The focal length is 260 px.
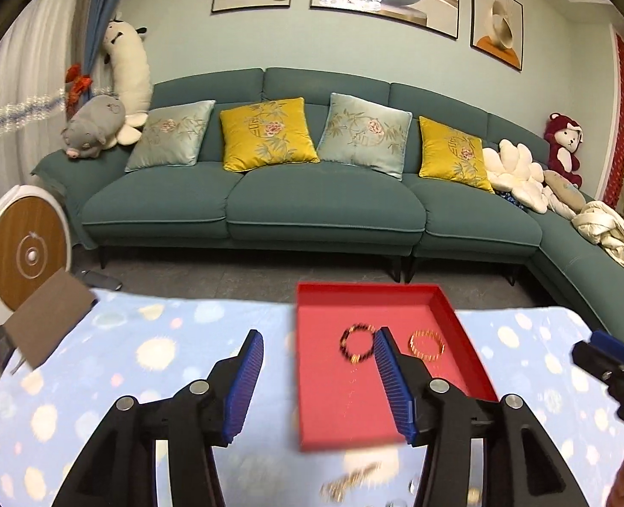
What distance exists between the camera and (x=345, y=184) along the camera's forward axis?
0.962 m

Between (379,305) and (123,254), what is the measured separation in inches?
52.29

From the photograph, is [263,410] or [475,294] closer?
[263,410]

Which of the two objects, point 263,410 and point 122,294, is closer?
point 263,410

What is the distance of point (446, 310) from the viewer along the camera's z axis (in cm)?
37.2

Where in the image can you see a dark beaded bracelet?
(356, 344)

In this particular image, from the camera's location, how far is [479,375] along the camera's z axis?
268 mm

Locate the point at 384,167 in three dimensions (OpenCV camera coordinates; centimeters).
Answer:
(32.8, -39.8, 114.1)

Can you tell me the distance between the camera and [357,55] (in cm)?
120.6

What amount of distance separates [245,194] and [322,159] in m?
0.477

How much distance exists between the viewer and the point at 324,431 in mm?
246

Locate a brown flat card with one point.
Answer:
(49,316)

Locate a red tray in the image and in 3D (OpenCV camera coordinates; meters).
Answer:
(353, 415), at (0.047, 0.188, 0.265)

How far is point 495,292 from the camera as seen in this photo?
1.082m

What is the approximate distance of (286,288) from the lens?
1.036 meters

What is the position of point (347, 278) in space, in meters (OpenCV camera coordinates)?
(0.149, 0.105, 1.112)

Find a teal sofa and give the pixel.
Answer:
[319,205]

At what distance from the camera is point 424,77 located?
1249mm

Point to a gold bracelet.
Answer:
(428, 344)

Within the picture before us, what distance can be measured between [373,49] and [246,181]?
3.705 ft

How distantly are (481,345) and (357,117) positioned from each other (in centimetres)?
110.8

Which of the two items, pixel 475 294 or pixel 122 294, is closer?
pixel 122 294
